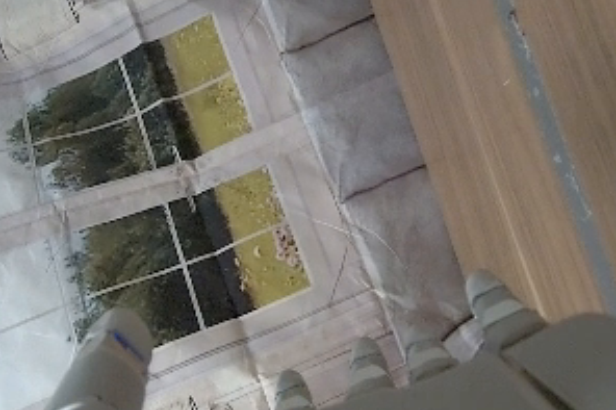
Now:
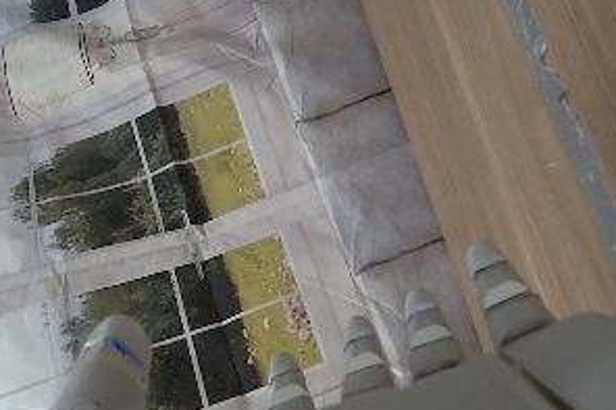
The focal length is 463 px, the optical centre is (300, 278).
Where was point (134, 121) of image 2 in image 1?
[121, 59]
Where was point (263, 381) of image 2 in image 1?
[255, 305]
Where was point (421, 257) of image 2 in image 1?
[404, 183]
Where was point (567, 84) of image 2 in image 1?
[515, 1]
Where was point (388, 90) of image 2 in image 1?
[371, 17]
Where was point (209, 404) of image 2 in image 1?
[205, 327]
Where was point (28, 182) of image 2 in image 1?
[23, 123]
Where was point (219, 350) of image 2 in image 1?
[213, 278]
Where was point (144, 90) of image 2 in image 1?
[129, 26]
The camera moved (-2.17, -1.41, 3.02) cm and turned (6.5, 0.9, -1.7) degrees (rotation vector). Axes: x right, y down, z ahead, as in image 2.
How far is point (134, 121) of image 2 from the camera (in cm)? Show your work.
Same point in image 1: (121, 59)
Lens distortion: small, but non-square pixels can throw off triangulation
Depth by eye ≈ 57.3 cm
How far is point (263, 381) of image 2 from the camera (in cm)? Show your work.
Same point in image 1: (255, 305)
Lens distortion: small, but non-square pixels can throw off triangulation
Depth by eye ≈ 47.2 cm
